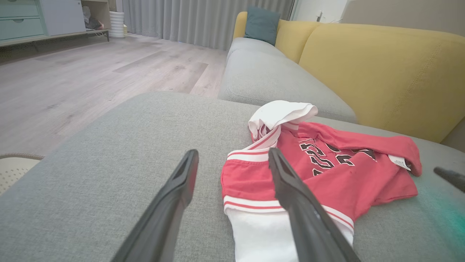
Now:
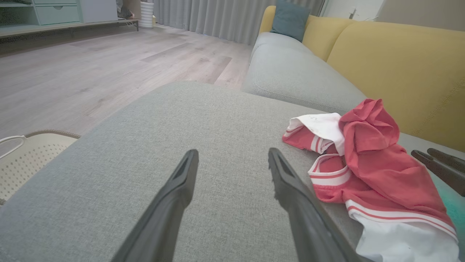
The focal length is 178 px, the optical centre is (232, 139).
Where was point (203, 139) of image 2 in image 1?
[172, 152]
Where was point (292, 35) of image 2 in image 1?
[265, 40]
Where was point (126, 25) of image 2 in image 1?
[96, 36]
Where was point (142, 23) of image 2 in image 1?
[112, 33]
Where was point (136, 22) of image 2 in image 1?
[106, 32]
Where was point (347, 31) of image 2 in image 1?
[315, 34]
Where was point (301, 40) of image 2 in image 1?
[274, 43]
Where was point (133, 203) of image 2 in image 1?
[95, 230]
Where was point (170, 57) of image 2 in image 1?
[144, 66]
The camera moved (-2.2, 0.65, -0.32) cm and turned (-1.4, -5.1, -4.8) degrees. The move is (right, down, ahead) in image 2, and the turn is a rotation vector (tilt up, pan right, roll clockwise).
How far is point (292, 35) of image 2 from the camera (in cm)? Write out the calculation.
Match in image 1: (265, 40)
Lens distortion: small
Corrected for the turn = (265, 40) rotated by (1.4, 5.1, 4.8) degrees = (291, 36)
Disparity in x = 291 − 292 = -1 px, too small to triangulate
Depth by eye ≈ 235.4 cm
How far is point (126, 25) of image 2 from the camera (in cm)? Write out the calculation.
Match in image 1: (96, 36)
Lens distortion: too large to triangulate
Depth by eye ≈ 266.4 cm
